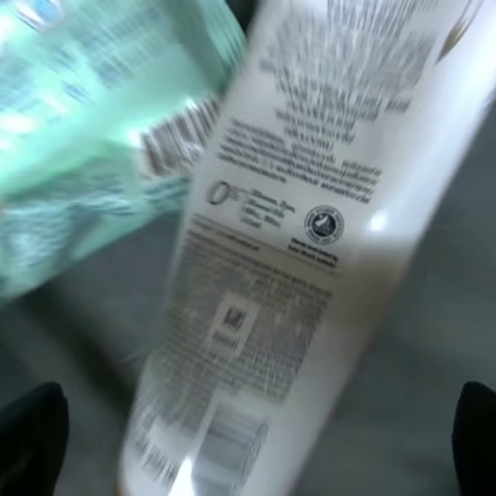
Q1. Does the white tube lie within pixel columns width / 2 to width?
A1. Yes

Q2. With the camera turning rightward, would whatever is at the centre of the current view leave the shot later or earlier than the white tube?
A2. Earlier

